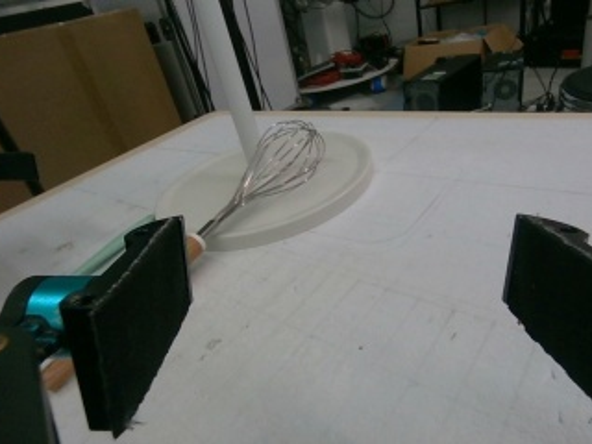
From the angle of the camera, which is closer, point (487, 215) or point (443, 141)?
point (487, 215)

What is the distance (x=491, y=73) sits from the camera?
1584 mm

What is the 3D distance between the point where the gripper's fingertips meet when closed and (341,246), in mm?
165

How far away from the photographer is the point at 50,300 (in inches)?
2.94

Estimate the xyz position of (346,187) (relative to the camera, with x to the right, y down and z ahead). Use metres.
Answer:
(0.041, -0.027, 0.320)

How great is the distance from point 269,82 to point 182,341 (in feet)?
8.118

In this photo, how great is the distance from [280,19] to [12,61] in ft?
4.868

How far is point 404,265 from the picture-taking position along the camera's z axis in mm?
243

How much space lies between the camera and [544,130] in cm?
34.8

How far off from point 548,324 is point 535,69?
3.027 metres

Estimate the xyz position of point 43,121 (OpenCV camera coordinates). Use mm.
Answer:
(-1082, -433, 1740)

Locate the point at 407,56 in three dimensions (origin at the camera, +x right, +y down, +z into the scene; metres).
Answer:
(0.738, -1.089, 2.614)

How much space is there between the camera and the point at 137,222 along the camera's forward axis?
38.4 centimetres

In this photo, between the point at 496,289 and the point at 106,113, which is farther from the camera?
the point at 106,113

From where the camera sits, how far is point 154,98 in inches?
81.30

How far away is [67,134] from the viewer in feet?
5.939

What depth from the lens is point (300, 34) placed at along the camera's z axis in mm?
3071

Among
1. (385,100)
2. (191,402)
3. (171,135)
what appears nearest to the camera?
(191,402)

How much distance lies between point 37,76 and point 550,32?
111.22 inches

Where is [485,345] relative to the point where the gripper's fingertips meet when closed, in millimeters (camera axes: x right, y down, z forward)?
(76, 50, 70)

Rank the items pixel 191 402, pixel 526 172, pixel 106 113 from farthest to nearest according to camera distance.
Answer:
pixel 106 113, pixel 526 172, pixel 191 402

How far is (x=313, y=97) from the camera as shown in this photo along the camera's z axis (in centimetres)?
293.9

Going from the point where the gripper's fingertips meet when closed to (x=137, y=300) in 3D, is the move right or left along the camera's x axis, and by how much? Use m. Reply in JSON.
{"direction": "left", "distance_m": 0.041}

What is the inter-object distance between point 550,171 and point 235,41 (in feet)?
4.379

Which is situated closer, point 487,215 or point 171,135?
point 487,215

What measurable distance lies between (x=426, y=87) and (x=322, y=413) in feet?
5.413

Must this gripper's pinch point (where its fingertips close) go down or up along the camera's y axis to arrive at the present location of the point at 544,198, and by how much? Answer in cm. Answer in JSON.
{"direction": "up", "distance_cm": 2.2}
